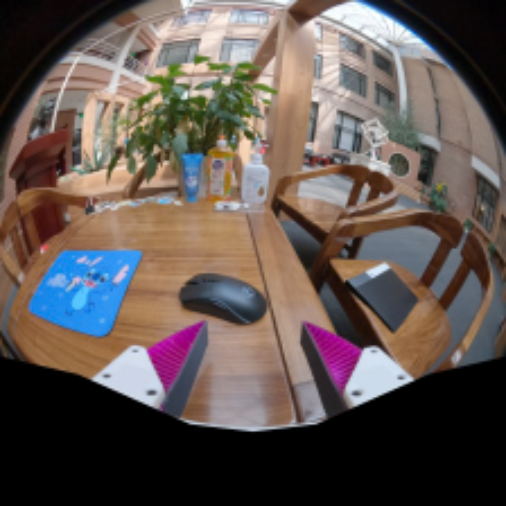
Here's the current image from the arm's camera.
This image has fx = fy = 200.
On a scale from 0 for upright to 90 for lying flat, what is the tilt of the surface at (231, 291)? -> 75°
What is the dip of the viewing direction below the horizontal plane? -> 34°
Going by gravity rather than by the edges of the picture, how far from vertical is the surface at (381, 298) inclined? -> 85°
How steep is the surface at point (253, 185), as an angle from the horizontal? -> 88°
